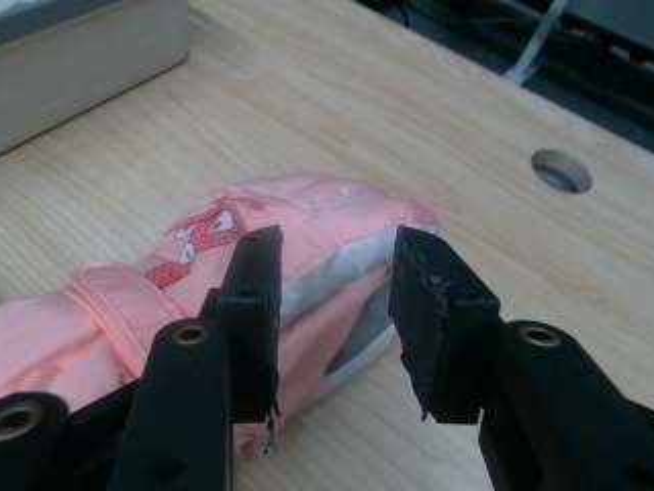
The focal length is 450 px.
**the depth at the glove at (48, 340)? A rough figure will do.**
125 millimetres.

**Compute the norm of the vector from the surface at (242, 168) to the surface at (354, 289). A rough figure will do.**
163 millimetres.

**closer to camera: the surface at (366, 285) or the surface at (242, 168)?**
The surface at (366, 285).

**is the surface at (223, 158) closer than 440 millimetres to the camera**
Yes.

